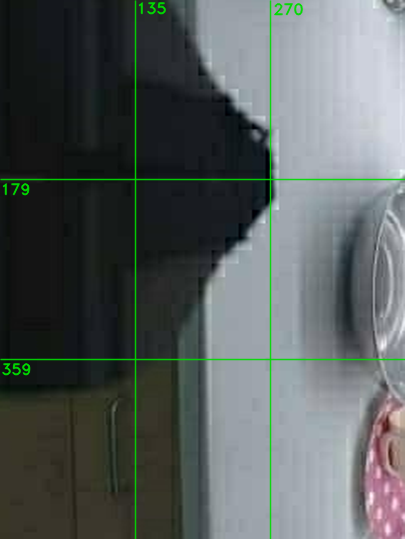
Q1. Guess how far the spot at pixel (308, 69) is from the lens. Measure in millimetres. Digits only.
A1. 1185

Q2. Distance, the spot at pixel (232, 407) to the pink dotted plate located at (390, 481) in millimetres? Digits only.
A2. 438

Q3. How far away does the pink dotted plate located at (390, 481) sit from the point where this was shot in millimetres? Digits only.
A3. 1423

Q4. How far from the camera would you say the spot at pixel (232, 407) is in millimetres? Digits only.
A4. 1072

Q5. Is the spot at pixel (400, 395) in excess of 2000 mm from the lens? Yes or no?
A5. no

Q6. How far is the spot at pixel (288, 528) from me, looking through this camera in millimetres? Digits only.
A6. 1186

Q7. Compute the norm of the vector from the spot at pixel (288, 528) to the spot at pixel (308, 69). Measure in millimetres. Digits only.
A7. 504

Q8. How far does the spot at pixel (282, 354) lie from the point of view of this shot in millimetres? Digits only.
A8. 1158

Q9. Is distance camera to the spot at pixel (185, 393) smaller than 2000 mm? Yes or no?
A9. yes

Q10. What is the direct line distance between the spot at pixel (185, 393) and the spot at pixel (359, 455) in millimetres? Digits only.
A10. 387

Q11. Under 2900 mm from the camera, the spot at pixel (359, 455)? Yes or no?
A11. yes

